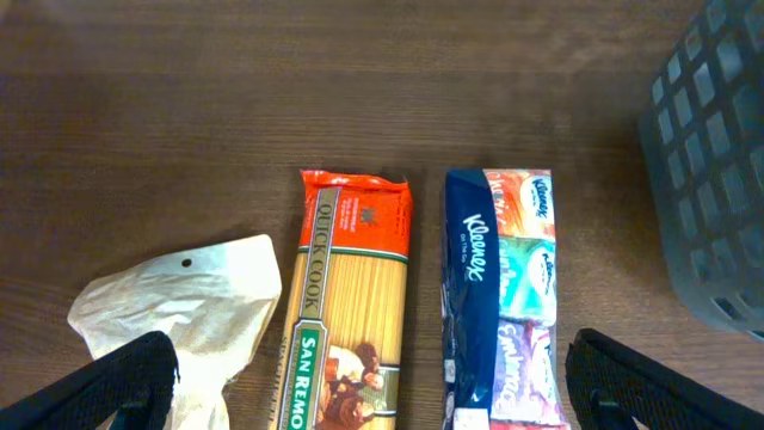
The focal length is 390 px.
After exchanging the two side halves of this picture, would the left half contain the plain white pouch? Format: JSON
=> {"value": "no"}
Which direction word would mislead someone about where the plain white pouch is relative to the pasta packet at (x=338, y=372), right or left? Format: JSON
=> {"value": "right"}
